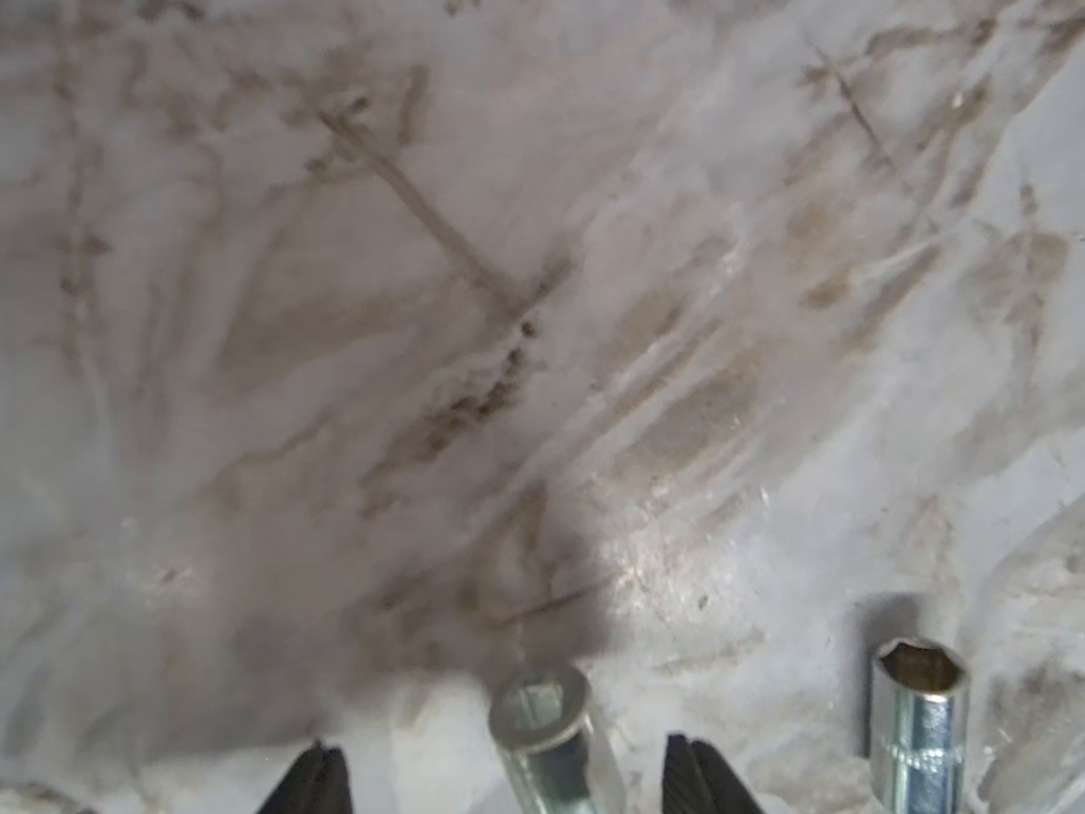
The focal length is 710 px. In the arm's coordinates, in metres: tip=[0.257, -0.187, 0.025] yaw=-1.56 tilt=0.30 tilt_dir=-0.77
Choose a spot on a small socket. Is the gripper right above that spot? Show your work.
Small socket: at (558, 762)
Spot straight below the gripper: (507, 763)
Error right in the picture ≈ 0.006 m
Error up in the picture ≈ 0.000 m
Picture right, in the arm's axes = (cos(yaw), sin(yaw)) = (cos(-1.56), sin(-1.56)) = (0.011, -1.000)
Picture up, in the arm's axes = (-sin(yaw), cos(yaw)) = (1.000, 0.011)
Move = error right · picture right + error up · picture up = 0.006 · (0.011, -1.000) + 0.000 · (1.000, 0.011) = (0.000, -0.006) m
New position = tip + move = (0.257, -0.187) + (0.000, -0.006) = (0.257, -0.193) m
Length of the move = √(0.000² + (-0.006)²) = 0.006 m
Lined up (within 0.02 m)? 0.006 < 0.02, so yes
